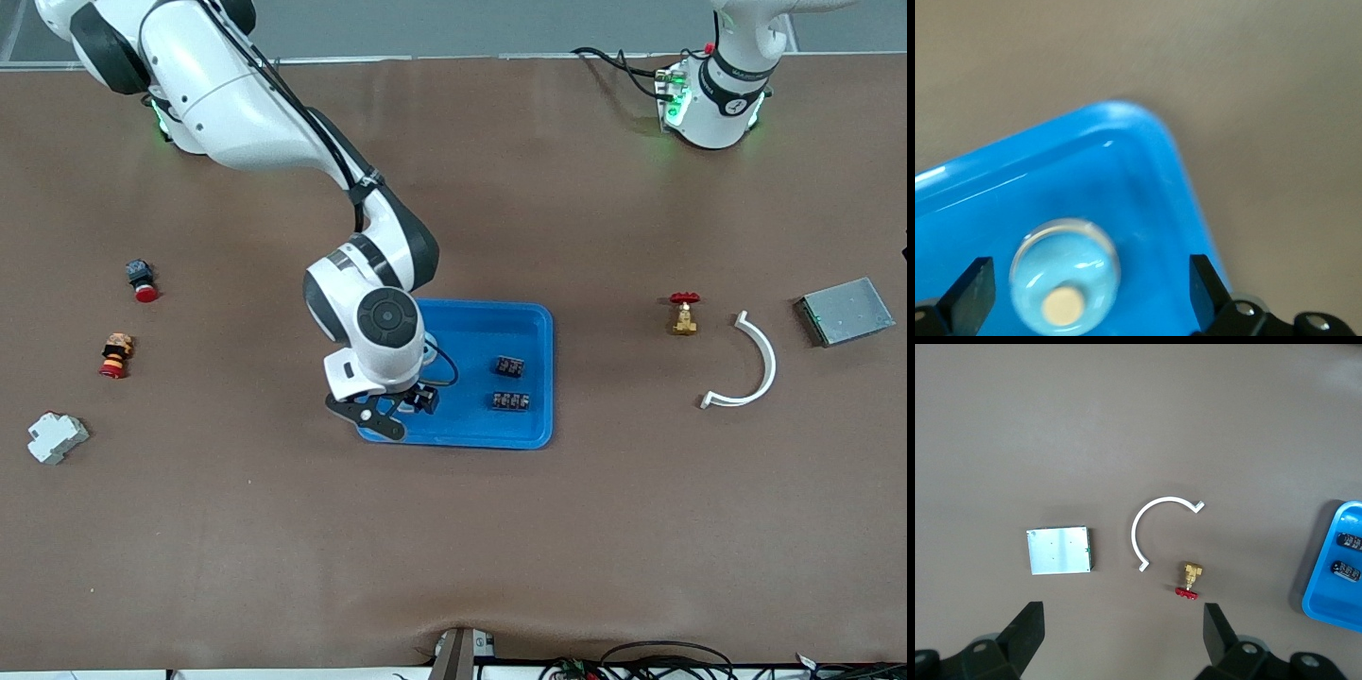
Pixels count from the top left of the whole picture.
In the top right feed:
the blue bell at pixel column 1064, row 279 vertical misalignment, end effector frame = 0.5 inches down.
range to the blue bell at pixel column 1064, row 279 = 6.7 inches.
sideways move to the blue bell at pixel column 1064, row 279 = 0.6 inches to the left.
